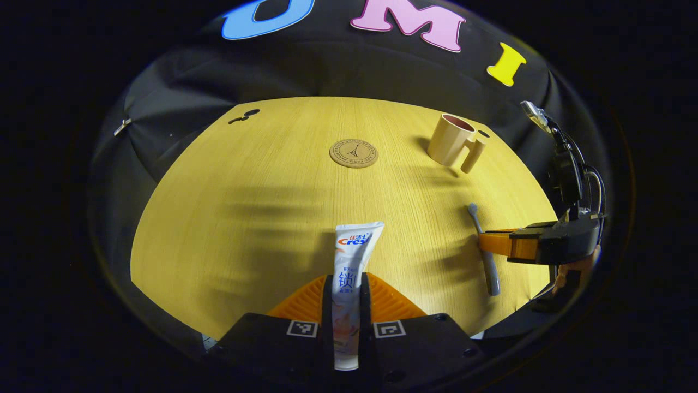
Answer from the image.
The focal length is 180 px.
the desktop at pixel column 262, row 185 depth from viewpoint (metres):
0.26
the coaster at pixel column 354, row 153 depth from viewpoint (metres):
0.33
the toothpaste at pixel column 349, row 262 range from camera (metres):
0.13
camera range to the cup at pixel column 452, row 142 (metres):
0.28
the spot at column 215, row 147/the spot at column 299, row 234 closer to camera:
spot at column 299, row 234
